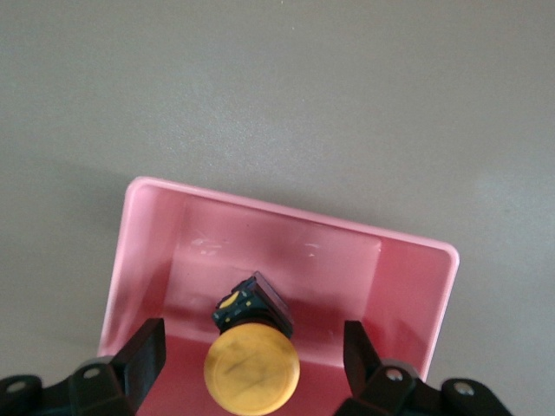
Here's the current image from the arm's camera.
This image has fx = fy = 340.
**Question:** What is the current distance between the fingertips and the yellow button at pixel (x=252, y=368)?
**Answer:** 31 mm

